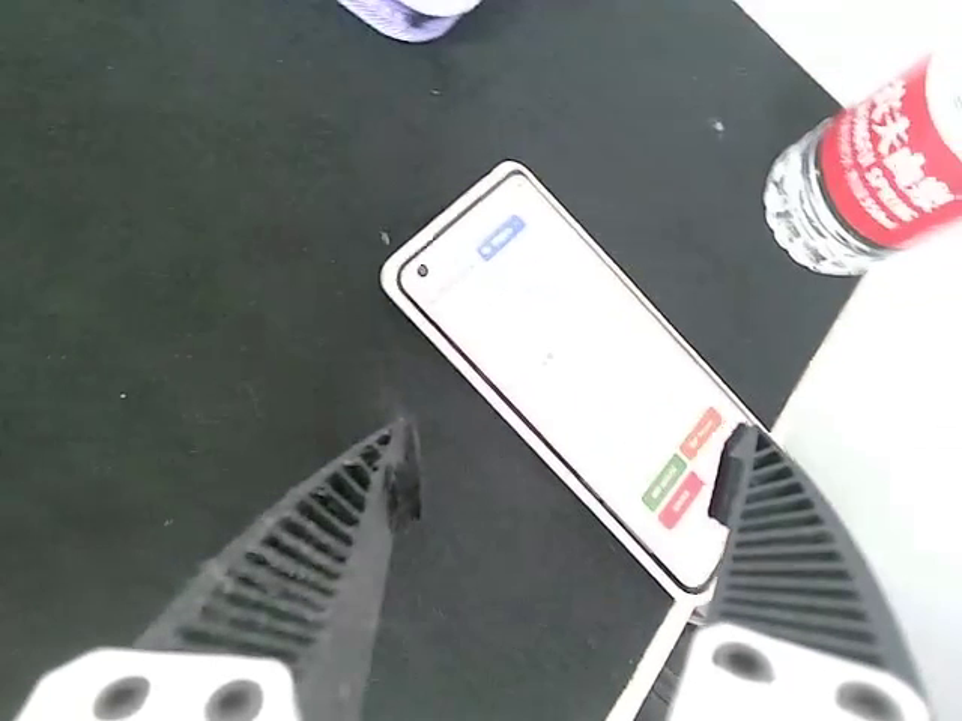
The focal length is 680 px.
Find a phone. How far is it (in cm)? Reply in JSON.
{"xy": [556, 362], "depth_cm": 24.3}
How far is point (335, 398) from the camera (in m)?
0.222
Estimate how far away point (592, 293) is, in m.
0.254
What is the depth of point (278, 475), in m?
0.211
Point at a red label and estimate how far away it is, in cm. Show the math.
Pixel: (872, 167)
Endpoints: (868, 99), (913, 238)
Size in pixels = sqrt((913 - 868)**2 + (238 - 99)**2) = 146 px
Actual size ~ 5.3 cm
Distance = focal length * actual size / size in pixels = 680 * 5.3 / 146 = 24.7 cm
